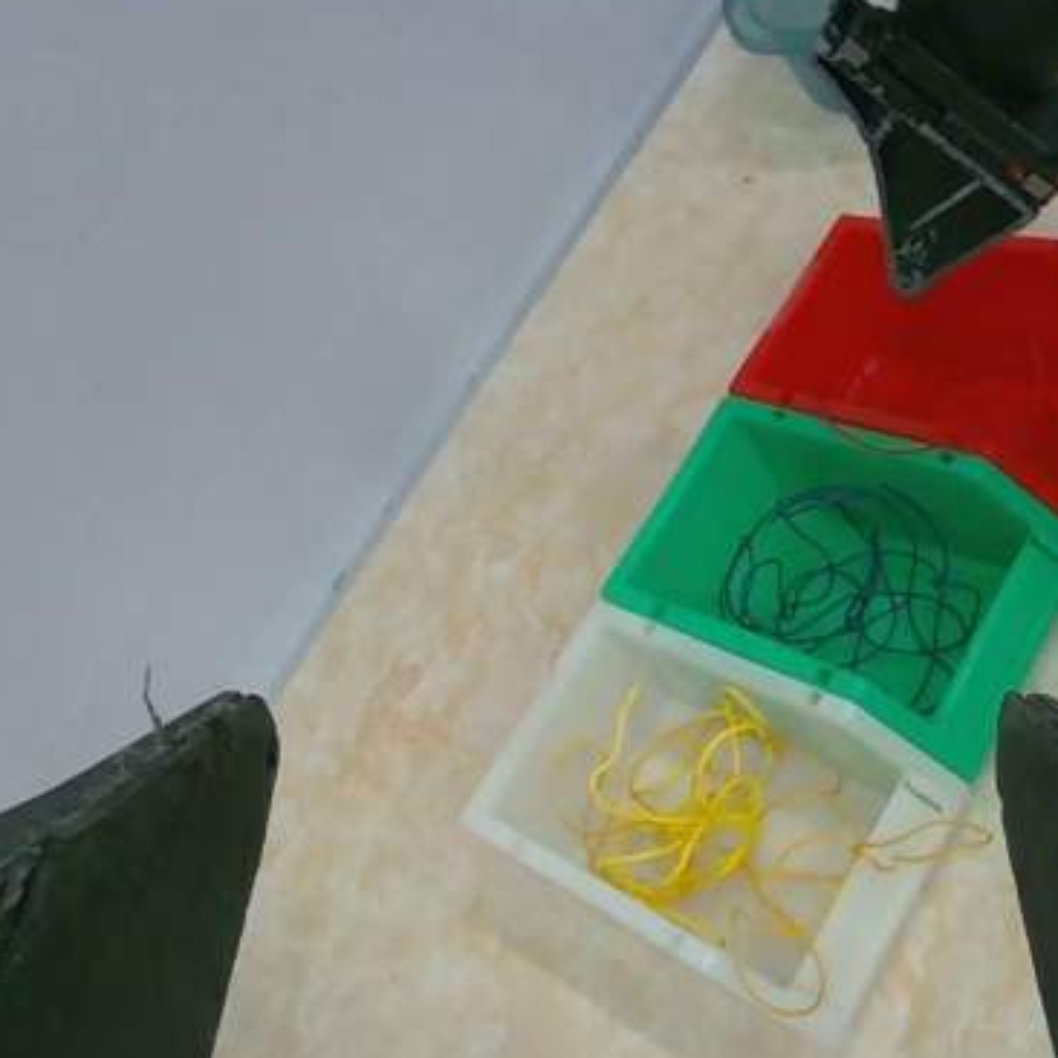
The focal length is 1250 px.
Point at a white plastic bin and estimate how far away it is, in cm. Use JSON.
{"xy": [903, 790], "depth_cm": 50.9}
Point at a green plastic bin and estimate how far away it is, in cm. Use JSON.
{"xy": [767, 452], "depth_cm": 61.6}
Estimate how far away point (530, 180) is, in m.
0.859
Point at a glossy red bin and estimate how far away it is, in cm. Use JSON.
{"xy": [1013, 365], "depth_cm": 64.1}
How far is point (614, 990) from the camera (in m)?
0.567
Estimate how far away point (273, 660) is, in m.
0.778
